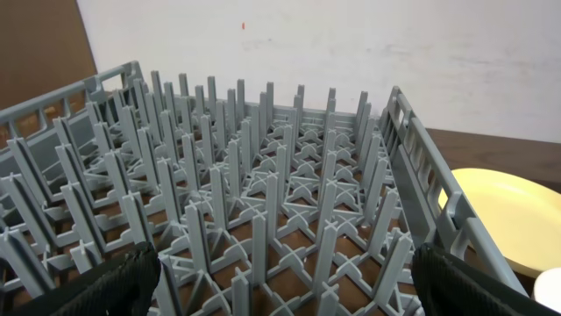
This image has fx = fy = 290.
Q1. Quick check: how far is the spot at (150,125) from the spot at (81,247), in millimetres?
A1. 314 mm.

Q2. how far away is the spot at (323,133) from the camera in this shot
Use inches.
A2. 20.3 in.

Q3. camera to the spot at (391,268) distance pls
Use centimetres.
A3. 21.8 cm.

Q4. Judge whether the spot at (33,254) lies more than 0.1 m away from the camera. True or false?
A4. True.

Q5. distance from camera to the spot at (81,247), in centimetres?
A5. 18.1 cm.

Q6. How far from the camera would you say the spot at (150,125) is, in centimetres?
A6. 46.2 cm.

